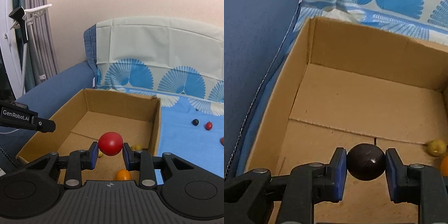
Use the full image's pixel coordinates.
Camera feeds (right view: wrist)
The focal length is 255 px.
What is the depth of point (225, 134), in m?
0.260
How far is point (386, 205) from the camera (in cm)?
30.8
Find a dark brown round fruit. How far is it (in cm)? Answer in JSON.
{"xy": [366, 162], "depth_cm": 13.1}
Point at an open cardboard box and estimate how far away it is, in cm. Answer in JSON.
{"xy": [374, 49], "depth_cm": 42.5}
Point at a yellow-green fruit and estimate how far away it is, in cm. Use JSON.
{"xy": [436, 146], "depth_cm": 36.6}
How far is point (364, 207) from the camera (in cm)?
30.0
